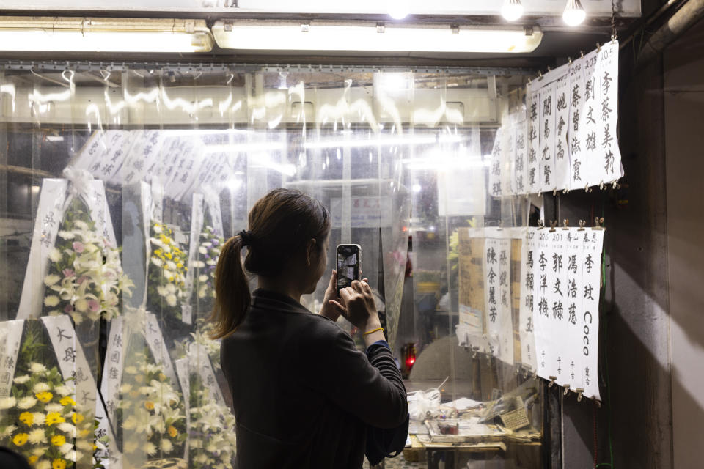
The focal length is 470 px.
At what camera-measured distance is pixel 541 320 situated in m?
3.16

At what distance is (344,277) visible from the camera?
2.11 metres

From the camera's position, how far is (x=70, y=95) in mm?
3322

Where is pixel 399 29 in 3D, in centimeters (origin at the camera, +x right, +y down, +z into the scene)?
(29, -126, 290)

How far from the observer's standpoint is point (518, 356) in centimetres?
337

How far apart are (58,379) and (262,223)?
265cm

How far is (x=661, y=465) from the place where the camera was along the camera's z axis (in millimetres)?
3141

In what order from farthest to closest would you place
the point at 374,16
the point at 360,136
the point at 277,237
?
1. the point at 360,136
2. the point at 374,16
3. the point at 277,237

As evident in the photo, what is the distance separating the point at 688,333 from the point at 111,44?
4.19 metres

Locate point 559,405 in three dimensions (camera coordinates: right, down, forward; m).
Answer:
(1.49, 1.22, 3.38)

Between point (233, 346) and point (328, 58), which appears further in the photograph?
point (328, 58)

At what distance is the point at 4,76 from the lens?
3316mm

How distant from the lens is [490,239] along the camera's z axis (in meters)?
3.46

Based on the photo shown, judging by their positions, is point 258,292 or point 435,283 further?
point 435,283

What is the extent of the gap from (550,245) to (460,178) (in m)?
0.78

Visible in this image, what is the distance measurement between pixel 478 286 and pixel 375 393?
2.20 m

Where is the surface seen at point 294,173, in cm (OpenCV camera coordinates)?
(-41, -44, 337)

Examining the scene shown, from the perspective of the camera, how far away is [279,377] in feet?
4.70

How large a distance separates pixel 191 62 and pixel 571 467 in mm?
3918

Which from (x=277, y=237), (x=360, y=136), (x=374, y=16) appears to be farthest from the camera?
(x=360, y=136)

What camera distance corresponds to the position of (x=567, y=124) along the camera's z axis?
9.62 ft

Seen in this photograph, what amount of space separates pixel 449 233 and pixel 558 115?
1052mm
